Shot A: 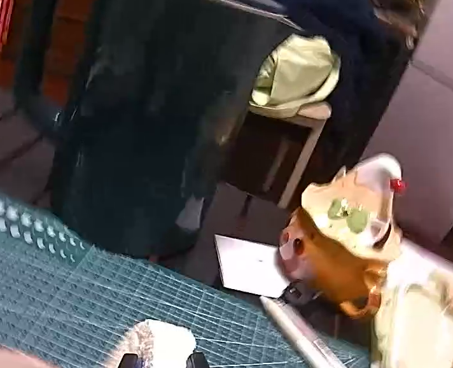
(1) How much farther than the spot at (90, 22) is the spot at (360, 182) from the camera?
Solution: 7.1 centimeters
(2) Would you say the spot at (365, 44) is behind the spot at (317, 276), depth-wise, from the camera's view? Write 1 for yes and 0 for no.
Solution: 1
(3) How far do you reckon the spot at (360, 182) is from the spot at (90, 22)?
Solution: 25.9 centimeters
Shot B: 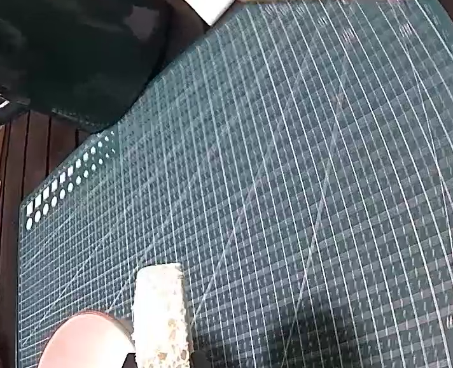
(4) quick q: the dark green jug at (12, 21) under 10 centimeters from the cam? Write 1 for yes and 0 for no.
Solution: 0
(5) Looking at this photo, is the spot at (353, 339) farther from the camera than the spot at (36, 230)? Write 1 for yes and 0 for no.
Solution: 0
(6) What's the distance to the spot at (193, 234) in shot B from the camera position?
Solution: 28.9 centimeters
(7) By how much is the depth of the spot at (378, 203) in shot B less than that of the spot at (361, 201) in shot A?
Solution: 19.4 centimeters
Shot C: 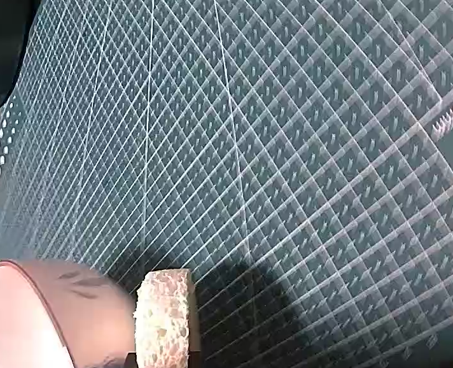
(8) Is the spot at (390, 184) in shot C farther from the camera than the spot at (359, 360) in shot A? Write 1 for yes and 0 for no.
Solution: 0
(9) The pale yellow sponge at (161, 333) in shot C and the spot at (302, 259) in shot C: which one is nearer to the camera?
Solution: the pale yellow sponge at (161, 333) in shot C
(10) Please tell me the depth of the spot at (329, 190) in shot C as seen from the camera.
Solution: 14.7 centimeters
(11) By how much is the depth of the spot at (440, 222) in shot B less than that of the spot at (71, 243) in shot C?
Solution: 9.3 centimeters
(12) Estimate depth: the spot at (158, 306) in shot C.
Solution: 11.5 centimeters
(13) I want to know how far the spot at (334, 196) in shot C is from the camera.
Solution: 14.5 centimeters
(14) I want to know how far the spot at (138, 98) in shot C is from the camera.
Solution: 21.8 centimeters
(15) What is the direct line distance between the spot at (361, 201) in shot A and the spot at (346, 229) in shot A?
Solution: 2.9 centimeters
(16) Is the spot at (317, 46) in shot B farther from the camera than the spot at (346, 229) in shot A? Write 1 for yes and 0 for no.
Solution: 0
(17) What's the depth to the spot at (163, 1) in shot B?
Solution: 39.2 centimeters
